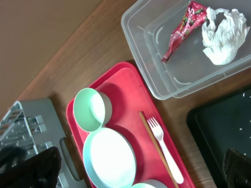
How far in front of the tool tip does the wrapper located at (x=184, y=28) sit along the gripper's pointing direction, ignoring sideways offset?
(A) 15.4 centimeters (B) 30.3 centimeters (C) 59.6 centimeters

(B) 30.3 centimeters

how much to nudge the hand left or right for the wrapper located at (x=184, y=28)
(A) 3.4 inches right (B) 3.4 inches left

(A) 3.4 inches right

